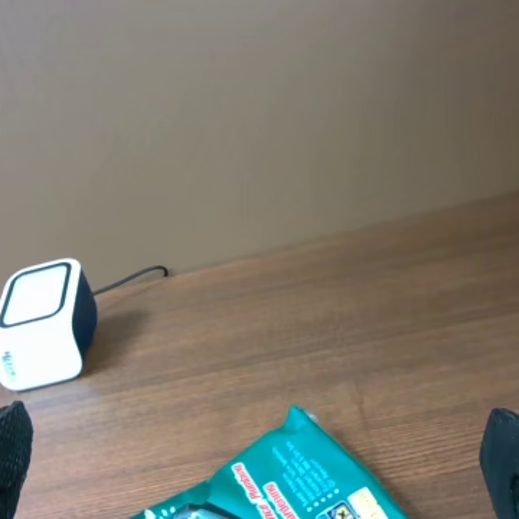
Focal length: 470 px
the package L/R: right
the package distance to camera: 0.27 m
